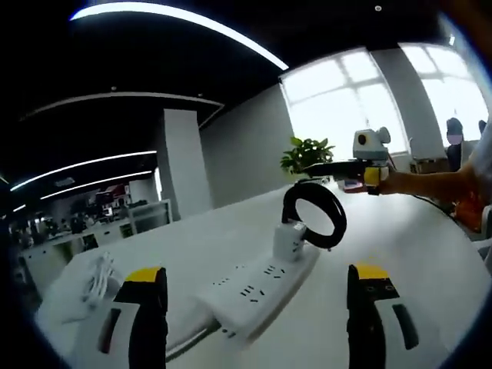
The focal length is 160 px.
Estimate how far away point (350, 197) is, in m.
0.602
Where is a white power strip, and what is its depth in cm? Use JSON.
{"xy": [257, 290], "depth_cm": 15.2}
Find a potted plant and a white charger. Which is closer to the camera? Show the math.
Potted plant: pixel (307, 154), depth ≈ 94.4 cm
White charger: pixel (290, 240), depth ≈ 20.2 cm
Compare the depths: 20.2 < 94.4
Closer to the camera: white charger
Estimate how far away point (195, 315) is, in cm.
13.2
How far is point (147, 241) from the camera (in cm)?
52.4
